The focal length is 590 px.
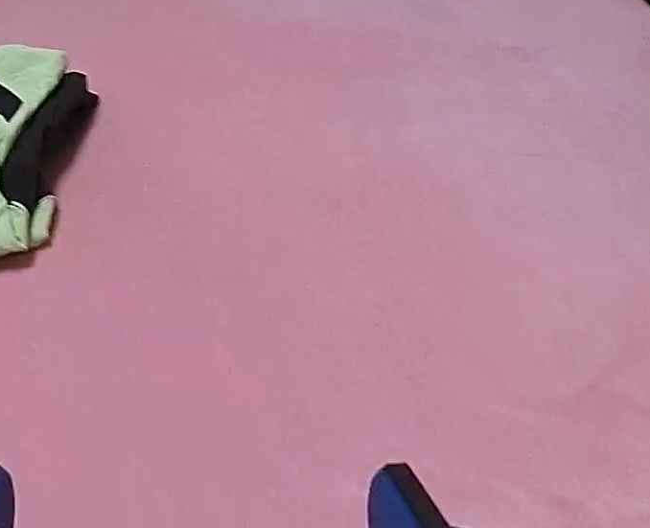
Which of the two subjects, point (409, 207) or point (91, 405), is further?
point (409, 207)

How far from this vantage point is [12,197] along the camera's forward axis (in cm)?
44.6

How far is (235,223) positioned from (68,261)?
0.472 ft

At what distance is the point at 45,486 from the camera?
0.322 metres

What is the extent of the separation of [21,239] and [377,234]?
295 mm

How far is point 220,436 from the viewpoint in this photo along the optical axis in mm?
357

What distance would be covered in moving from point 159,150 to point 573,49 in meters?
0.607

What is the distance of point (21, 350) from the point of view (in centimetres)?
39.3

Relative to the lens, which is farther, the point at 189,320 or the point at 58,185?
the point at 58,185

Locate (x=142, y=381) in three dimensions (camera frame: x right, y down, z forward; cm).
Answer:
(-12.3, 8.0, 38.1)

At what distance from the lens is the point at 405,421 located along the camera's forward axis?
0.373m

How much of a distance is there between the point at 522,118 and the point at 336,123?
0.216 m

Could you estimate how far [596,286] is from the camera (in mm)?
464

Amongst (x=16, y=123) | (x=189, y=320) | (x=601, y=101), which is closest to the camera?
(x=189, y=320)

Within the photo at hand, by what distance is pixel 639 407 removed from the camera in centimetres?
38.5

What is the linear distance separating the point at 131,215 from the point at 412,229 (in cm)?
24.3

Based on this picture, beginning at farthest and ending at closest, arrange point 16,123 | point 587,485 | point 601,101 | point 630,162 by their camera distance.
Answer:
1. point 601,101
2. point 630,162
3. point 16,123
4. point 587,485

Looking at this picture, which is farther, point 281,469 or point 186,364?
point 186,364

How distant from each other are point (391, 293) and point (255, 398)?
0.441 ft

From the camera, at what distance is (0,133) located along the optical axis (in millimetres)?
487

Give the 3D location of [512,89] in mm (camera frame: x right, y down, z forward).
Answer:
(234, -210, 670)

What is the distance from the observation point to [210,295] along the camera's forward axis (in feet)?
1.431

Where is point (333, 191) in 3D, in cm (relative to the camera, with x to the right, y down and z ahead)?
(0.8, -6.5, 52.6)
